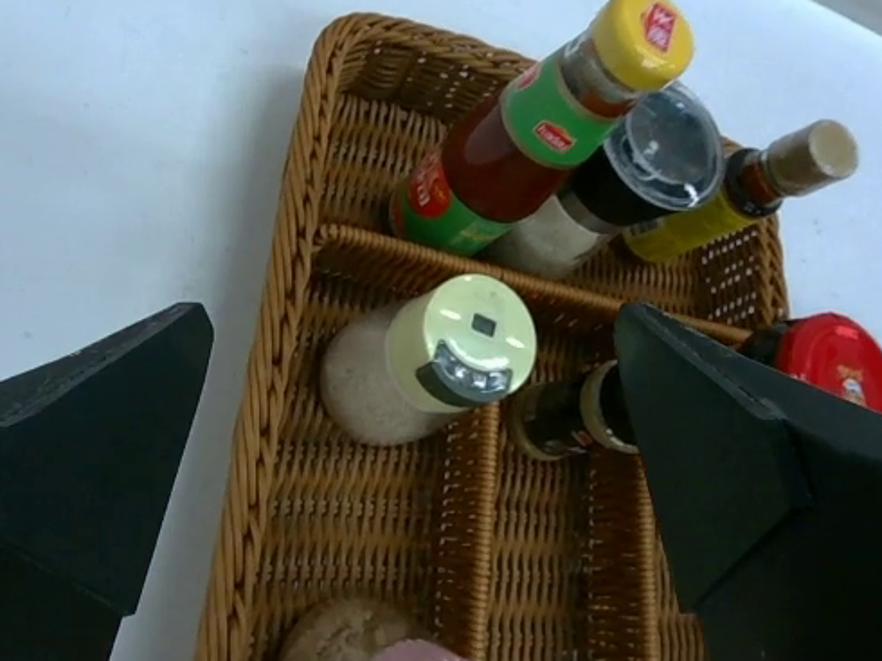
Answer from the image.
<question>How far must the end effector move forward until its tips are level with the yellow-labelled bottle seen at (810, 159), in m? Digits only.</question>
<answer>0.137</answer>
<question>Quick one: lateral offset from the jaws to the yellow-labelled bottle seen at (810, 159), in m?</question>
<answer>right by 0.169</answer>
